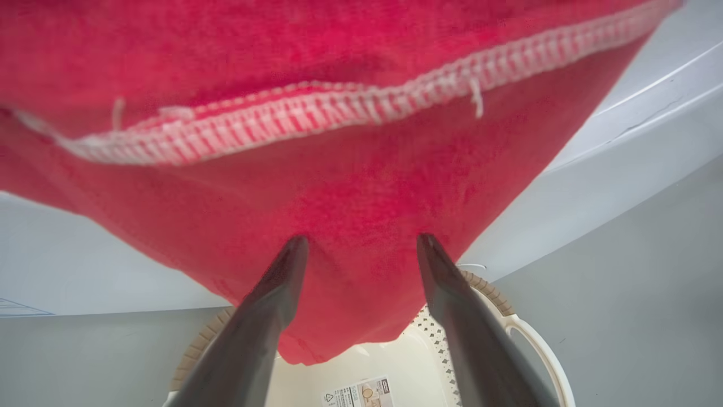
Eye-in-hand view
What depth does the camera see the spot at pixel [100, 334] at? Looks like 0.291 m.
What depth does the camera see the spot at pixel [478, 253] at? Looks like 0.255 m.
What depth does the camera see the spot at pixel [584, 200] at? Looks like 0.179 m.
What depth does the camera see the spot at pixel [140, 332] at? Looks like 0.301 m.
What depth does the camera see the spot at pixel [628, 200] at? Looks like 0.193 m.
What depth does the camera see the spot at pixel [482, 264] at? Looks like 0.286 m.
